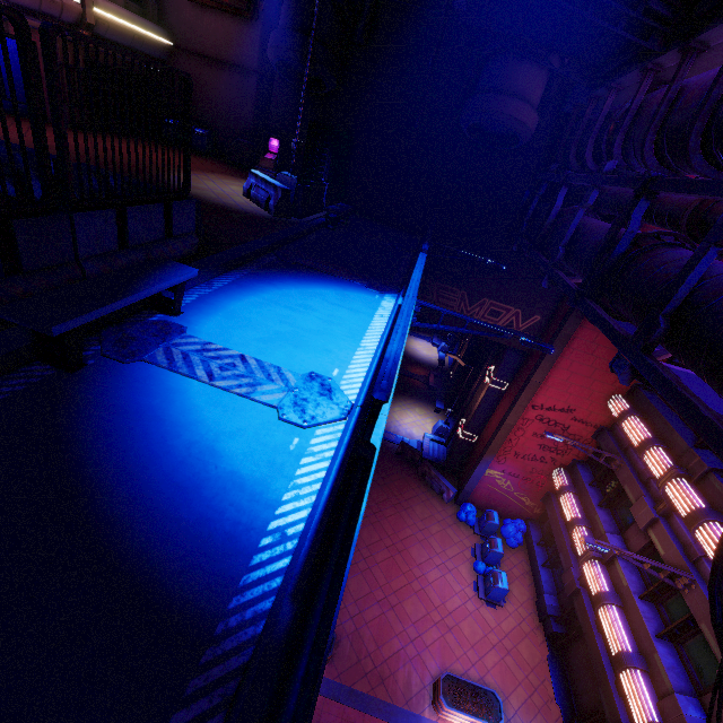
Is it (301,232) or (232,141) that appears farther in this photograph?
(232,141)

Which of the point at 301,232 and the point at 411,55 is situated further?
the point at 411,55

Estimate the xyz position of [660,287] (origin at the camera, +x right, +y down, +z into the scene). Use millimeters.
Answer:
(4469, -1107, 5406)

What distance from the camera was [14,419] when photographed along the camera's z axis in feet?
10.2

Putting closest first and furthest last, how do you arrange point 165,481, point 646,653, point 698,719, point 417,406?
point 165,481, point 698,719, point 646,653, point 417,406

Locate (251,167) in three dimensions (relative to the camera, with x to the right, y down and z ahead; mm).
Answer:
(-5451, -9588, 17891)

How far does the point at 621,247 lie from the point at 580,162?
6.98 m

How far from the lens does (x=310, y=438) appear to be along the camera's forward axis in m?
3.85

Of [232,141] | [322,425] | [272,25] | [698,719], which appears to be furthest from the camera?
[232,141]

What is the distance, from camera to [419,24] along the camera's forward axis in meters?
13.6

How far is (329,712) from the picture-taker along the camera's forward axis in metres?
11.8

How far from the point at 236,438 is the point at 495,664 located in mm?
16699

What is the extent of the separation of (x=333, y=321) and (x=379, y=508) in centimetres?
1510

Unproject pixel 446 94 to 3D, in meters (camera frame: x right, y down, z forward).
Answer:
(3.36, -10.53, 14.24)

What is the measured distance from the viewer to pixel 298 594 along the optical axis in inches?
95.1

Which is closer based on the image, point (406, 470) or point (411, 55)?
point (411, 55)

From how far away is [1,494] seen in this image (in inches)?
102

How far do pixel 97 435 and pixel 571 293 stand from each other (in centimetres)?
834

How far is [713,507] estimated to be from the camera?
10.6 meters

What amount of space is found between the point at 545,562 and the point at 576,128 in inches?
726

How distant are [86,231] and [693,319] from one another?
310 inches

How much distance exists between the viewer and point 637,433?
44.9ft

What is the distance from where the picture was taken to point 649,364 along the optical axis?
15.4ft
